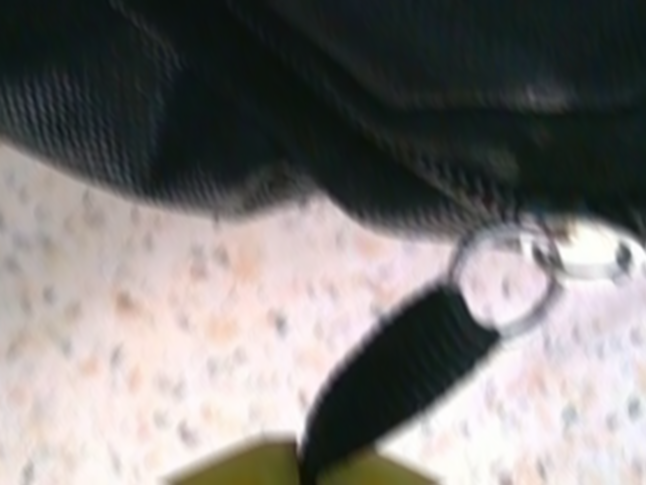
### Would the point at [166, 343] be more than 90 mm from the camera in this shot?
yes

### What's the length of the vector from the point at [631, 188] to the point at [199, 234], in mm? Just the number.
75

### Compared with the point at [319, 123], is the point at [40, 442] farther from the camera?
yes

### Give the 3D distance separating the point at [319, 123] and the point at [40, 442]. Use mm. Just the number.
77

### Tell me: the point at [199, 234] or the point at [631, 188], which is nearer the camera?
point at [631, 188]

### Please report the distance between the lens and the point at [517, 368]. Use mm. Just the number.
162

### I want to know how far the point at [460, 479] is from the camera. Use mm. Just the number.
164

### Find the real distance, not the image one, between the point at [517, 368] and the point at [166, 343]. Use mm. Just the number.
62

